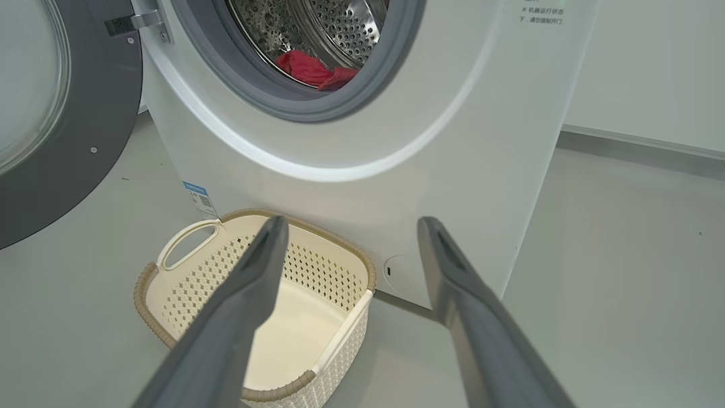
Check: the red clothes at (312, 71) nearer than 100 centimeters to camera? yes
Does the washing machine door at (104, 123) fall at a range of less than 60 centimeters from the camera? yes
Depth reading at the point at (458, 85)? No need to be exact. I'd say 31 centimeters.
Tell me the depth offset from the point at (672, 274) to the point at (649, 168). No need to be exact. My estimate is 25 centimeters.
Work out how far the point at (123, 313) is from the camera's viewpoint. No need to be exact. About 53 centimeters from the camera.
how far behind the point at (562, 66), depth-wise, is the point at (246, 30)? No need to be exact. Approximately 21 centimeters.
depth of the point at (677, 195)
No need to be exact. Depth: 72 centimeters.
